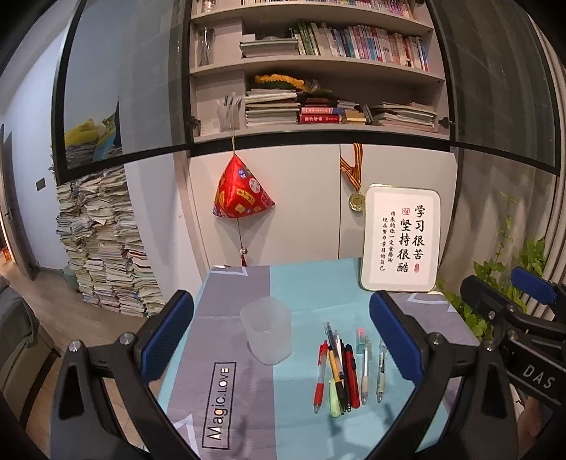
**Question:** Distance between the red pyramid ornament located at (241, 196) and the spot at pixel (241, 67) please
Measure in inches.
**Answer:** Approximately 20 inches

**Question:** Would you say the framed calligraphy sign located at (402, 241) lies more than 30 inches from where the camera is?
**Answer:** No

**Question:** What's the depth of the red pyramid ornament located at (241, 196) in this frame? Measure in inches.
**Answer:** Approximately 23 inches

**Question:** From where this photo was taken, how far away is the spot at pixel (386, 174)? Measure in inches.
**Answer:** Approximately 28 inches

**Question:** what's the real distance the frosted plastic cup located at (266, 334) to the framed calligraphy sign located at (402, 241)
Measure in inches.
**Answer:** Approximately 14 inches

**Question:** From where the camera stands, is the frosted plastic cup located at (266, 334) or the spot at pixel (267, 99) closer?
**Answer:** The frosted plastic cup located at (266, 334)

**Question:** How much farther from the viewer is the spot at pixel (159, 243) than the spot at pixel (302, 338)? Measure in inches.
**Answer:** Approximately 15 inches

